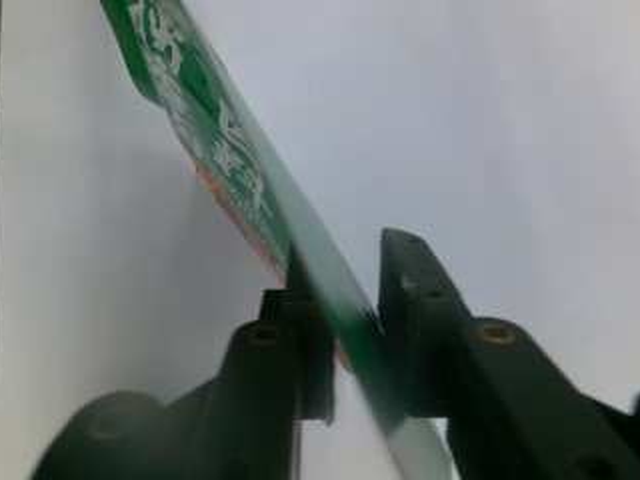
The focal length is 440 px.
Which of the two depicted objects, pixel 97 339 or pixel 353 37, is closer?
pixel 97 339

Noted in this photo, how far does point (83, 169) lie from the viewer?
0.28 m

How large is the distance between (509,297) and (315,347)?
0.23 m

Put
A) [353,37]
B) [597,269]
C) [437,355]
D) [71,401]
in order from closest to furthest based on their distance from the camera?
[437,355]
[71,401]
[597,269]
[353,37]

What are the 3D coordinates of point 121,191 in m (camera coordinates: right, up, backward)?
(-0.127, 0.031, -0.275)

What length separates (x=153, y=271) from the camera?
26.7cm

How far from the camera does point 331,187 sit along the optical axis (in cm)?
28.0

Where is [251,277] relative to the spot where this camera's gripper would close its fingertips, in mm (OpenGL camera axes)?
(-50, -16, -156)

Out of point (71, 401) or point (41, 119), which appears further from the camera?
point (41, 119)

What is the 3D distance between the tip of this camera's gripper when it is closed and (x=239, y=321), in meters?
0.17

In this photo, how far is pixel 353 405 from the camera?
0.26 metres

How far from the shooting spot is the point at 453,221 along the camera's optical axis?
0.28 metres

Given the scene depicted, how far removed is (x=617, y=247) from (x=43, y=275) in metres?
0.36

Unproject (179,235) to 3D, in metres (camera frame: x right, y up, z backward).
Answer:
(-0.088, 0.003, -0.271)

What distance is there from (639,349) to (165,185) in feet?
1.03

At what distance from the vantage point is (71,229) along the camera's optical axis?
0.27 m

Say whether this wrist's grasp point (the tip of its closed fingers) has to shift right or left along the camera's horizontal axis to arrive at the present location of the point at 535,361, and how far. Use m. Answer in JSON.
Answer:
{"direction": "right", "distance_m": 0.023}

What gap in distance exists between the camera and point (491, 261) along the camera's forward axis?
27.5 cm

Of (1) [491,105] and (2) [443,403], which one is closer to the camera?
(2) [443,403]

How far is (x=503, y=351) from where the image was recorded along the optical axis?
0.07m

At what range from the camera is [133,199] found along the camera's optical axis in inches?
10.80

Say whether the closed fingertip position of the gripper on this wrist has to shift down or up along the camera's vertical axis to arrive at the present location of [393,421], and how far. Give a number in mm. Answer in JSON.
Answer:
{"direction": "down", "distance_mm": 26}

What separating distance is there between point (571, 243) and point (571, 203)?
27 millimetres

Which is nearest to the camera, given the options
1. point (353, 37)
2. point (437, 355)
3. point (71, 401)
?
point (437, 355)

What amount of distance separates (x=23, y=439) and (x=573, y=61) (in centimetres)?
42.6

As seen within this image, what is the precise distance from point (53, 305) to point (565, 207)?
1.077 ft

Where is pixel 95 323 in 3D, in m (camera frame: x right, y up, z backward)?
(-0.136, -0.050, -0.260)
